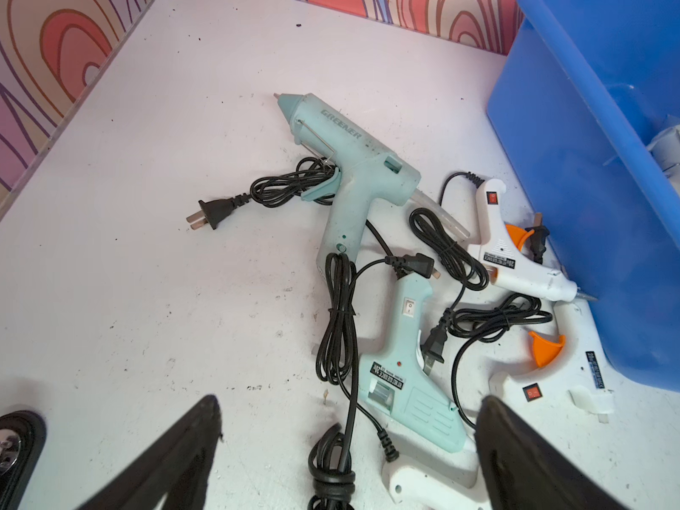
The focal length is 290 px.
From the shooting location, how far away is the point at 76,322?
0.817 ft

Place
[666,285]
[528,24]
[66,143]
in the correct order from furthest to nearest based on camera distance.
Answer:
[66,143]
[528,24]
[666,285]

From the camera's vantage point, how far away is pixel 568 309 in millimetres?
265

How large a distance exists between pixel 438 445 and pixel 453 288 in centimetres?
12.9

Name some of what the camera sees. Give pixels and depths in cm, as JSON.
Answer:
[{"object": "small teal gun", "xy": [406, 366], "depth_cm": 23.5}, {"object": "large pale green gun", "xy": [353, 177], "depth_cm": 27.6}]

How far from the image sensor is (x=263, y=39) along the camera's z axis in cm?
38.0

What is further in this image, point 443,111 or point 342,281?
point 443,111

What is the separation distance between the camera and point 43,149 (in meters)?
0.32

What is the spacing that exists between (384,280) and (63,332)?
11.03 inches

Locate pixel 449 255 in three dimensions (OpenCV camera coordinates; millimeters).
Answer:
(108, 0, 279)

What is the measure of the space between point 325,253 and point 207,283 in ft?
0.37

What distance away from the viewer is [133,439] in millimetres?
225

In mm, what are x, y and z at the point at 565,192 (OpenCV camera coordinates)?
(221, -57, 272)

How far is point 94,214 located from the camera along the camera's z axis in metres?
0.28

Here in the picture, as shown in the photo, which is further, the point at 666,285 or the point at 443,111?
the point at 443,111

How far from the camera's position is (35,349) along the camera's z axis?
9.45 inches

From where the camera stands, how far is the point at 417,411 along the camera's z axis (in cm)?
22.6

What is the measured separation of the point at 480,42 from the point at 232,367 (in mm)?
539
